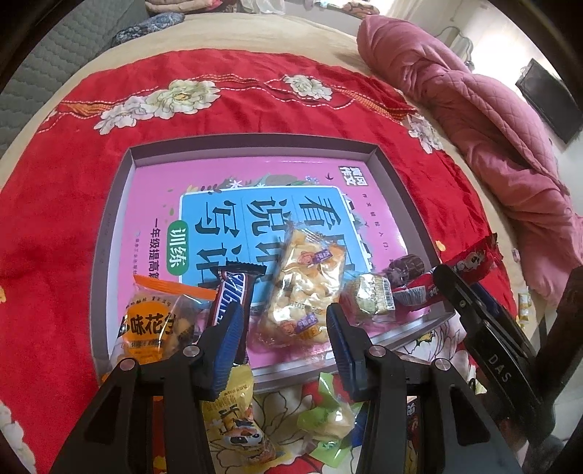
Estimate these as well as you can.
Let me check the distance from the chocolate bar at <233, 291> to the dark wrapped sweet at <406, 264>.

around 15.1 centimetres

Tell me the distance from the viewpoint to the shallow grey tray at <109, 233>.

around 14.6 centimetres

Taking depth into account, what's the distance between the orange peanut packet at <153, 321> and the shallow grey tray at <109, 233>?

around 9.8 centimetres

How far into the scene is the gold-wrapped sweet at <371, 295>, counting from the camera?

around 16.7 centimetres

